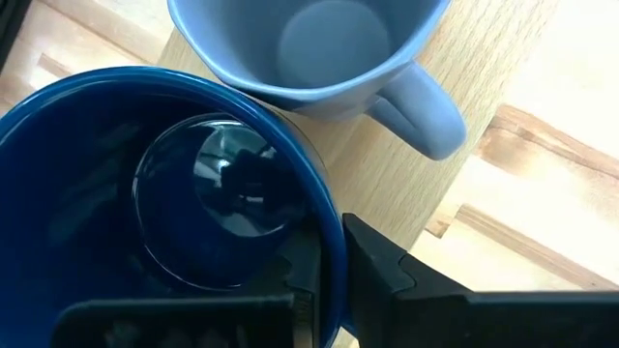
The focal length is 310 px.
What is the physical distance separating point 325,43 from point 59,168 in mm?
139

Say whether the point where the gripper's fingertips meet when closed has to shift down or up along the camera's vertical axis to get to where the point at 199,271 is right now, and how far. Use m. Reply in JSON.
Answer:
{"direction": "down", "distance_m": 0.029}

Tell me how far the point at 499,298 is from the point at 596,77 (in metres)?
0.363

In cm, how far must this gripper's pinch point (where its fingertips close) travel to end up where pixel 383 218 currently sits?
8.0

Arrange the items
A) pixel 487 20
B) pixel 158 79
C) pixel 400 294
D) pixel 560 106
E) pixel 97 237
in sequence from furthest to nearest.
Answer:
pixel 560 106
pixel 487 20
pixel 97 237
pixel 158 79
pixel 400 294

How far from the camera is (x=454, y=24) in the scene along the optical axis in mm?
173

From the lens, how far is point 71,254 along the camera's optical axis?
127 millimetres

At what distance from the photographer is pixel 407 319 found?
2.18 inches

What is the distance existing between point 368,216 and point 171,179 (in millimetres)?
108

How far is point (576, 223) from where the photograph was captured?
0.292m

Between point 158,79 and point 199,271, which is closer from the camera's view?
point 158,79

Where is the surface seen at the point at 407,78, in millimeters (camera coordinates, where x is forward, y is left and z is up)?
(94, -30, 29)

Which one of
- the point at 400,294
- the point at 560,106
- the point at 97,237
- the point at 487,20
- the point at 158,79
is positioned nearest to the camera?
the point at 400,294

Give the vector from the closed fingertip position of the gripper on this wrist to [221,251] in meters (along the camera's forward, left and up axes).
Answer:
(0.042, 0.052, -0.019)

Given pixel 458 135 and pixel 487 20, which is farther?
pixel 487 20

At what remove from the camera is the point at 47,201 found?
0.119 metres

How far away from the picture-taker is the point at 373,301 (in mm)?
72

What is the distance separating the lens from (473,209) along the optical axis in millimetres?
307

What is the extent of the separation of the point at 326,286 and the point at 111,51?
16.30 inches

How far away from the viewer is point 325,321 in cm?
8.8

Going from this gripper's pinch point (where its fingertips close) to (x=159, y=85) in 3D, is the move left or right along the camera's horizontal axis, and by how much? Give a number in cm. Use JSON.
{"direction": "left", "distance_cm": 5.2}

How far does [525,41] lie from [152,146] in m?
0.198

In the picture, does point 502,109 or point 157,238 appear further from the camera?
point 502,109

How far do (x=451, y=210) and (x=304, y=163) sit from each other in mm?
271

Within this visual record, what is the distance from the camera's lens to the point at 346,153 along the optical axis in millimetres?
185

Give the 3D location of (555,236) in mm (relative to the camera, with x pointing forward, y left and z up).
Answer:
(295, -235, -60)

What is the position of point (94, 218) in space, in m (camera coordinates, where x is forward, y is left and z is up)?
(0.136, 0.094, -0.020)
